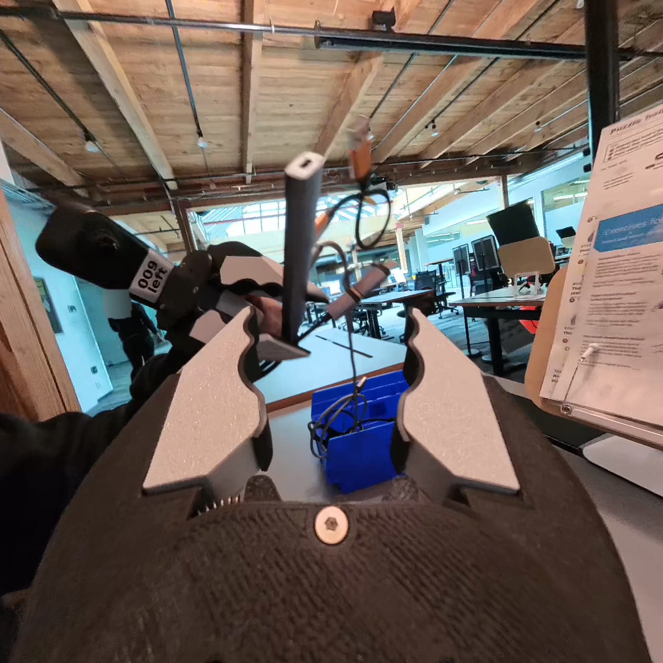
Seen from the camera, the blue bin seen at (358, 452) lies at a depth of 42.3 cm.
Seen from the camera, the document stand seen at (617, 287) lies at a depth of 36.1 cm.
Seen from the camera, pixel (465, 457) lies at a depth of 6.5 cm.
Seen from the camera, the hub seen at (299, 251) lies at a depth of 12.4 cm.
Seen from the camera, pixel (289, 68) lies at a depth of 304.7 cm.
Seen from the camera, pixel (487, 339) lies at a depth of 361.9 cm.
